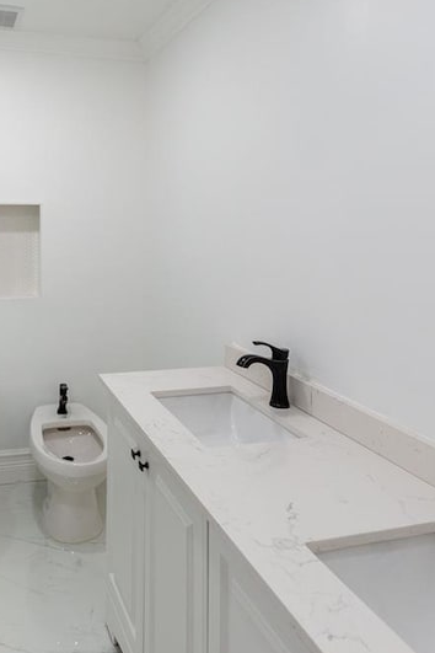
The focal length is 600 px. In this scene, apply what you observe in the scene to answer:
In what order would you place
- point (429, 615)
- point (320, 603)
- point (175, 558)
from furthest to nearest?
point (175, 558)
point (429, 615)
point (320, 603)

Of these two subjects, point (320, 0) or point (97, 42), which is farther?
point (97, 42)

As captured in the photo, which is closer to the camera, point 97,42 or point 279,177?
point 279,177

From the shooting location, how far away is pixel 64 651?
2.00 metres

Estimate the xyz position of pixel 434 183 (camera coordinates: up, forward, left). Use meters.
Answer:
(0.31, 1.32, -0.46)

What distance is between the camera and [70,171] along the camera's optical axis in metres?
3.18

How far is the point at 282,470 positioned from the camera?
1.33 metres

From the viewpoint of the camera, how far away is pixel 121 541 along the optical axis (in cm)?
189

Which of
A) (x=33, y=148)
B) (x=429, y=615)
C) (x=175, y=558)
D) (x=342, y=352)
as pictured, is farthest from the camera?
(x=33, y=148)

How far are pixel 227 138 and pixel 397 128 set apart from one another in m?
0.97

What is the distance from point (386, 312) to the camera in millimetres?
1478

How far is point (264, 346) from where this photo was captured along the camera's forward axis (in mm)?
1900

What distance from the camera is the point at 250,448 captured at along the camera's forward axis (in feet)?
4.77

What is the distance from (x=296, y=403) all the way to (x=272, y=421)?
113mm

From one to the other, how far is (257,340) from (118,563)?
87 cm

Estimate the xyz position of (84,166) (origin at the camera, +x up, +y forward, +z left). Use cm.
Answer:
(86, 320, 72)

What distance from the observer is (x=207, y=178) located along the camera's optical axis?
2.49 metres

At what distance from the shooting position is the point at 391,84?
1.44 metres

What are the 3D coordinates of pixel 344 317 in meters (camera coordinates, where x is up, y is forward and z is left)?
(0.02, 1.64, -0.34)

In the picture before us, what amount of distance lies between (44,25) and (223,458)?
248 centimetres

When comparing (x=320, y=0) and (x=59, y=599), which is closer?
(x=320, y=0)

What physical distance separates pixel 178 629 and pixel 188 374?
0.93 meters

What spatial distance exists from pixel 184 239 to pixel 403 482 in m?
1.71
